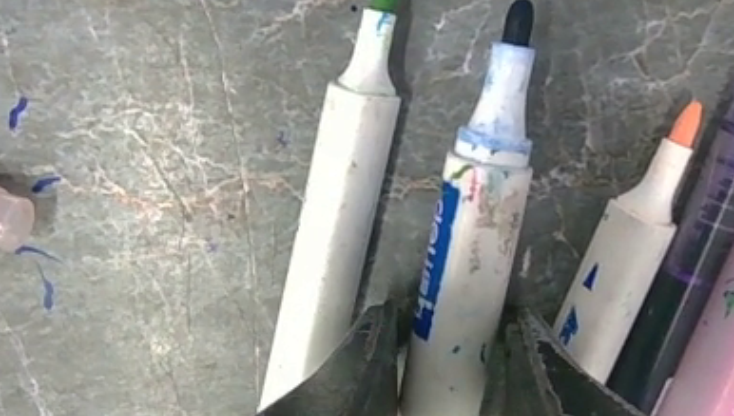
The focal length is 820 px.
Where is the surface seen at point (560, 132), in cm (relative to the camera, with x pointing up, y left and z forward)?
(1.3, -3.4, 14.2)

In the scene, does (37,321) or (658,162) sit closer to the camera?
(658,162)

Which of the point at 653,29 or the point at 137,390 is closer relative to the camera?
the point at 653,29

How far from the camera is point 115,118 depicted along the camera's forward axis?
0.153 meters

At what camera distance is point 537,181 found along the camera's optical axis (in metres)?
0.144

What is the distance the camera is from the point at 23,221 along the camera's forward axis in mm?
155

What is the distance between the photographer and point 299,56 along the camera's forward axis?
14.6 cm

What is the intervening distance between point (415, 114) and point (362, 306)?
0.037 metres

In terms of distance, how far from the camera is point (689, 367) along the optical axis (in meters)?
0.138

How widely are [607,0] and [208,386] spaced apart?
10.3 centimetres

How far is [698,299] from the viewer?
13.6cm

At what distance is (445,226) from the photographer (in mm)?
135

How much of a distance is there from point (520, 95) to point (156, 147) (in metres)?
0.066

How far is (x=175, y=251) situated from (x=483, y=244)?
59 millimetres

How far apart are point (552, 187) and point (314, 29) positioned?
0.163 ft

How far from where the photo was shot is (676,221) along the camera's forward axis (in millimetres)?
140

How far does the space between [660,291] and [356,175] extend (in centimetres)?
5.6

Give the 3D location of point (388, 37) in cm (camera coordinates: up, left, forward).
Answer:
(2.8, -0.4, 13.6)

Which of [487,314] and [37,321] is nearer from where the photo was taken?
[487,314]

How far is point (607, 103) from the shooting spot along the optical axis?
139mm

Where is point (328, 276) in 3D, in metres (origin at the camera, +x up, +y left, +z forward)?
(-0.012, 0.006, 0.147)
